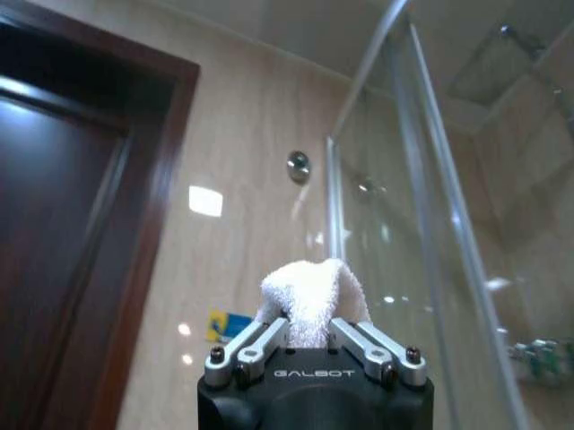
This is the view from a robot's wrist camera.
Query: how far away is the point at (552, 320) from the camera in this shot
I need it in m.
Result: 1.054 m
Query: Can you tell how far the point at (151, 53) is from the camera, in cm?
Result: 107.3 cm
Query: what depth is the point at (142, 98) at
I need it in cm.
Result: 110.6 cm
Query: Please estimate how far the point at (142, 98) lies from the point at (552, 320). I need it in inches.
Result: 64.6 in
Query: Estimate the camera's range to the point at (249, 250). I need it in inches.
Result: 36.6 in
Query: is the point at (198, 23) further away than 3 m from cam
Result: no
